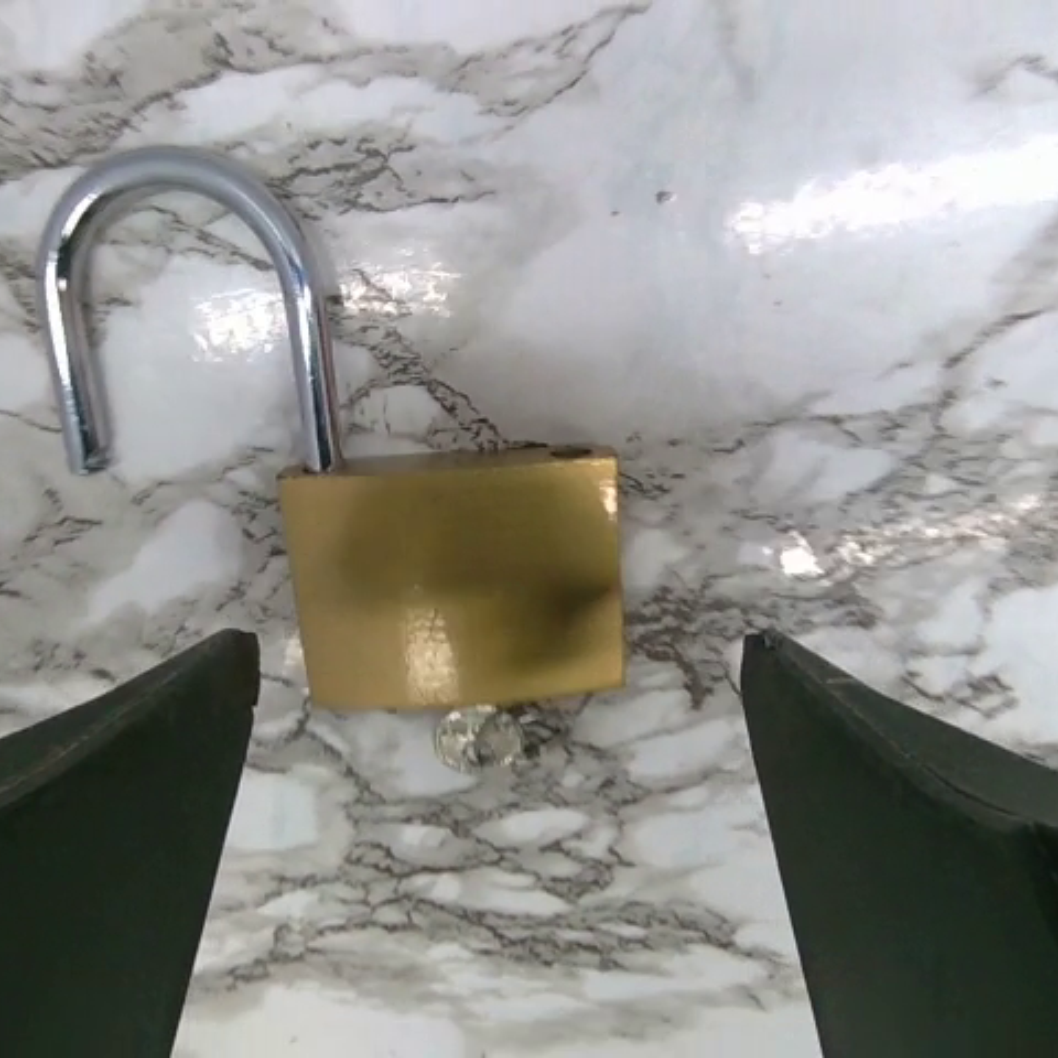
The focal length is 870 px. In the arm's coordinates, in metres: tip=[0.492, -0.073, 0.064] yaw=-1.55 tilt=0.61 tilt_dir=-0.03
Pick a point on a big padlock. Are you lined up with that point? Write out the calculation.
Big padlock: pixel (457, 574)
Spot straight below the gripper: (498, 602)
Error right in the image ≈ -0.008 m
Error up in the image ≈ 0.006 m
Image right, in the arm's axes = (cos(yaw), sin(yaw)) = (cos(-1.55), sin(-1.55)) = (0.021, -1.000)
Image up, in the arm's axes = (-sin(yaw), cos(yaw)) = (1.000, 0.021)
Move = error right · image right + error up · image up = -0.008 · (0.021, -1.000) + 0.006 · (1.000, 0.021) = (0.006, 0.008) m
Goal = tip + move = (0.492, -0.073) + (0.006, 0.008) = (0.498, -0.065) m
Distance to move = √(0.006² + 0.008²) = 0.010 m
Lined up (within 0.02 m)? 0.010 < 0.02, so yes
